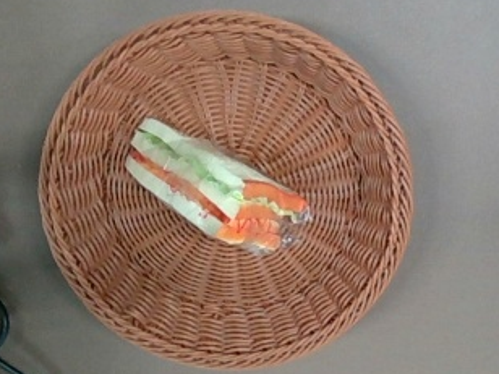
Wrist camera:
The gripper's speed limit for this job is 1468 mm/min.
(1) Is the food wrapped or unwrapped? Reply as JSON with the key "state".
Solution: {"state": "wrapped"}
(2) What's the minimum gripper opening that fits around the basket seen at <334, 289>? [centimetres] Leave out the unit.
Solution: 29.4
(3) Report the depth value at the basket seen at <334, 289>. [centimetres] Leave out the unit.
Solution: 54.2
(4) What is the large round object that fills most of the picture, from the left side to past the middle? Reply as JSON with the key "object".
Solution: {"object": "wicker basket"}
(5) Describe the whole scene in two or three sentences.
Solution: A round brown wicker basket sits on a plain grey surface, seen from above. Inside it is a sandwich in clear wrapping, with pale bread and orange and green showing. A bit of something dark shows at the lower left edge.
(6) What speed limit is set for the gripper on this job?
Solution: 1468 mm/min
